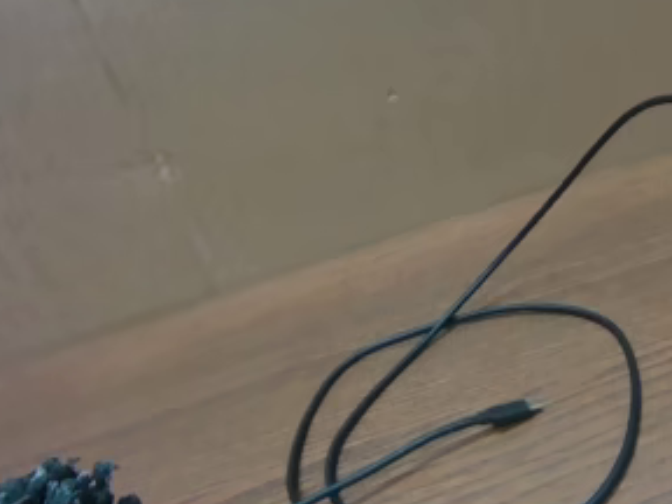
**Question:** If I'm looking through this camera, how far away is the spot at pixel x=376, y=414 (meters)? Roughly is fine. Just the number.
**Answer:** 0.43

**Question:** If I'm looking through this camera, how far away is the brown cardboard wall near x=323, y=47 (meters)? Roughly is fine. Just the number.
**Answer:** 0.58

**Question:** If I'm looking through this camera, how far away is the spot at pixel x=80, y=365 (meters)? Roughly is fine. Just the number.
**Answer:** 0.64

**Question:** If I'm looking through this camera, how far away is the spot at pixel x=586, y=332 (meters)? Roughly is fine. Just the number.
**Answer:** 0.42

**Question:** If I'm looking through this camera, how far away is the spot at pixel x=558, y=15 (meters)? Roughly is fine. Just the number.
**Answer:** 0.56

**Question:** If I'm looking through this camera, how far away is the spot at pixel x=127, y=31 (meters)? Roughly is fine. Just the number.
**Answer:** 0.59

